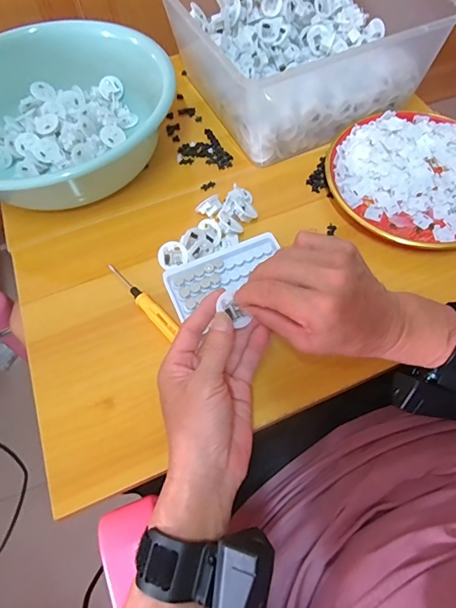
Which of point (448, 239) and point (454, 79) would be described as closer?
point (448, 239)

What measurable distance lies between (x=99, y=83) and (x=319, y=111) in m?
0.307

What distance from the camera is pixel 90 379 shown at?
42.0 cm

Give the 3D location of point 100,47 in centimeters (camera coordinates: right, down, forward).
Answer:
(-16.2, -32.9, 52.0)

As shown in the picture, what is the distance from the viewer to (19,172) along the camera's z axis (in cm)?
51.1

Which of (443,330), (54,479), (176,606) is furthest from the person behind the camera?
(54,479)

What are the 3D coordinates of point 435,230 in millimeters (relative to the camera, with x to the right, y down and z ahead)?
(239, -86, 466)

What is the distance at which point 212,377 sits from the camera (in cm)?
32.3

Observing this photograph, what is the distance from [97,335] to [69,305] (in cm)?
4.8

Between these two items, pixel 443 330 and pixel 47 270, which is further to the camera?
pixel 47 270

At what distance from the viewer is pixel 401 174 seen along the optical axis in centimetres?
49.5

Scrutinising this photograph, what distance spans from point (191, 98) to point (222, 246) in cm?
26.8

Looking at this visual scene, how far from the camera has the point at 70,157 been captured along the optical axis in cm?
52.6

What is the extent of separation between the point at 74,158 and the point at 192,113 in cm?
17.6

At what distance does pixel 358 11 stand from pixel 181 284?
0.457 meters

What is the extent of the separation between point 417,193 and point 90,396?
429 mm

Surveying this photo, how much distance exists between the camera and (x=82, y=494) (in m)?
0.365

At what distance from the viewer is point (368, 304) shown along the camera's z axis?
12.20 inches

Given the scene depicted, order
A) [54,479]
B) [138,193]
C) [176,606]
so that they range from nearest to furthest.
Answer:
[176,606] → [54,479] → [138,193]

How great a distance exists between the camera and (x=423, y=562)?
27.9 cm

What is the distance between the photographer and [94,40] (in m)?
0.513

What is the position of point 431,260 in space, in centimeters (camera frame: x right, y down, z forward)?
(22.9, -5.0, 45.9)

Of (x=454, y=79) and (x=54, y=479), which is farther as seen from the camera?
(x=454, y=79)
